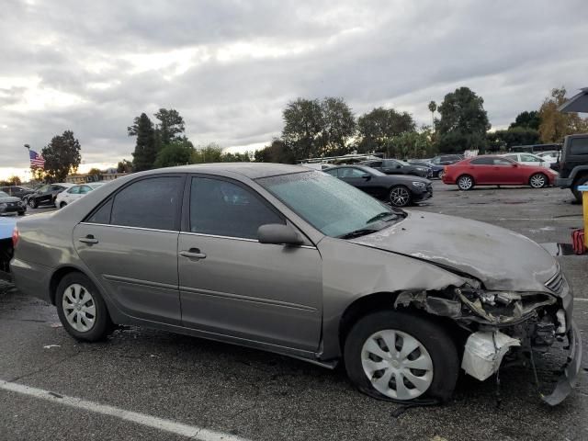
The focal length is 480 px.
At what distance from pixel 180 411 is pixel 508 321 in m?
2.08

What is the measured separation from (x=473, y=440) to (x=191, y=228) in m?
2.34

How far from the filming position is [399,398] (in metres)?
2.96

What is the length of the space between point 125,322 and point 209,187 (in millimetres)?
1367

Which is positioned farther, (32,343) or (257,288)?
(32,343)

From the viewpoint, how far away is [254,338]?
11.0 ft

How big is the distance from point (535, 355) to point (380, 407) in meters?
1.32

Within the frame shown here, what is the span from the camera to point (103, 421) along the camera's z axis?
9.83ft

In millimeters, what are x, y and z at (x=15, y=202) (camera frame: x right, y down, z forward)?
(-12343, -793, 21031)

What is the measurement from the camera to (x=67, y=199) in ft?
78.9

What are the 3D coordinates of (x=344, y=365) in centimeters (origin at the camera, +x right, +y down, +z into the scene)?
(33, 95, 312)

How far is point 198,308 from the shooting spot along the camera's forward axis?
3.54 m

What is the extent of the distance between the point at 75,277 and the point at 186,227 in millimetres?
1333

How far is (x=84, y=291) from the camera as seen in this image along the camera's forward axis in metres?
4.21

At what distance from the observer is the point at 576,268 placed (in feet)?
19.9

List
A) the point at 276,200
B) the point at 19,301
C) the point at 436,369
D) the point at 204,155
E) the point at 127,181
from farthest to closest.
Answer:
the point at 204,155 > the point at 19,301 > the point at 127,181 > the point at 276,200 > the point at 436,369

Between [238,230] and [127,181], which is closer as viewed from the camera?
[238,230]

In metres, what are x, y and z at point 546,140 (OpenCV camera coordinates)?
(29.91, -9.53, 56.34)

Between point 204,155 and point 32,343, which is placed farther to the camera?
point 204,155

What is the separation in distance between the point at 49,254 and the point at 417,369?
336 cm

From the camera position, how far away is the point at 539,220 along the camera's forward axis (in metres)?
10.4

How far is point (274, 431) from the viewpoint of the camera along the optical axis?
2.78 meters

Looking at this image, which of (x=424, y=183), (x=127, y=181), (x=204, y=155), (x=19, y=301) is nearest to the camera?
(x=127, y=181)
